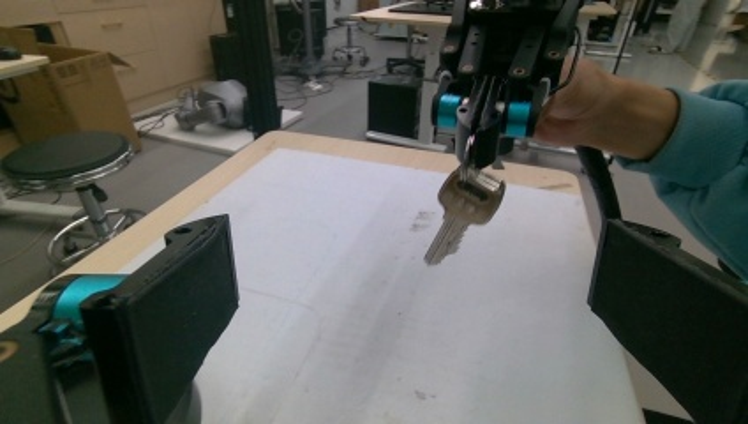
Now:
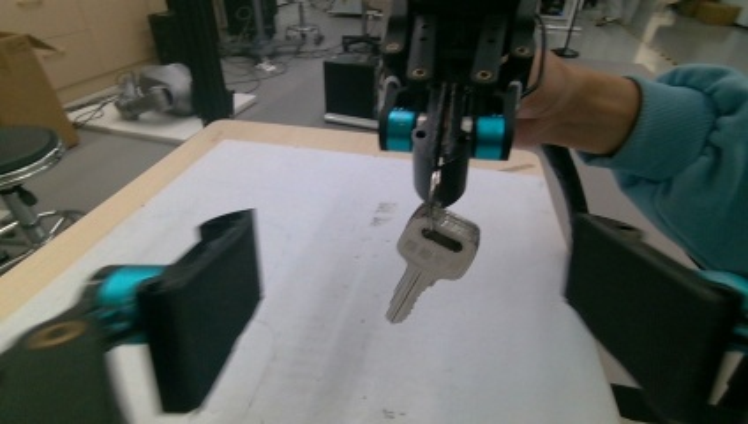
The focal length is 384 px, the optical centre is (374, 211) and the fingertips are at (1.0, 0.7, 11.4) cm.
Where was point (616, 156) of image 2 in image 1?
[653, 161]
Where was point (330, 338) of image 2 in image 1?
[369, 326]
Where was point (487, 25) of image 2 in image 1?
[528, 34]
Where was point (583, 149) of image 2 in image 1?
[619, 153]
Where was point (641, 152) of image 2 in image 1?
[678, 159]
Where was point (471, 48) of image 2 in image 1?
[513, 52]
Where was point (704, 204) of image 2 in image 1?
[740, 212]
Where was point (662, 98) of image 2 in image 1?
[701, 108]
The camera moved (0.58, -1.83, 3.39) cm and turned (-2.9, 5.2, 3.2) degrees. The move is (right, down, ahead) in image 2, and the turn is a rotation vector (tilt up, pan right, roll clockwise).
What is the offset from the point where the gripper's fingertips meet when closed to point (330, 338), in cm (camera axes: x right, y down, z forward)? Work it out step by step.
Match in image 1: (369, 326)
Lens distortion: small
With the camera's turn undone = (369, 326) rotated by (2.9, -5.2, -3.2) degrees = (340, 307)
Shift in y = 307 - 338 = -31 px
Pixels from centre = 307 - 211 = 96 px
Depth = (focal length × move down - pixels from centre × move ahead) / shift = (384 × (-1.83) - 96 × 3.39) / (-31) = (-702.72 - 325.44) / (-31) = -1028.16 / (-31) = 33.2 cm
Right of the camera = (x - centre x) × depth / focal length = (330 - 374) × 33.2 / 384 = -3.8 cm
Down from the camera = (y - centre y) × depth / focal length = (338 - 211) × 33.2 / 384 = 11.0 cm
From the fingertips = (right, down, depth) - fingertips = (-3.8, 11.0, 33.2) - (1.0, 0.7, 11.4) = (-4.8, 10.3, 21.8) cm
Would the fingertips close on that exact spot? no
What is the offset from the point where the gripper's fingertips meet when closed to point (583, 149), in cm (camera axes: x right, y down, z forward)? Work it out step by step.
Match in image 1: (619, 153)
Lens distortion: small, but the point shifts too little to triangulate reliably
Depth ≈ 26.0 cm
Right of the camera ≈ 14.3 cm
Down from the camera ≈ -4.3 cm
From the fingertips = (right, down, depth) - fingertips = (14.3, -4.3, 26.0) - (1.0, 0.7, 11.4) = (13.3, -5.0, 14.6) cm
Would the fingertips close on that exact spot? no
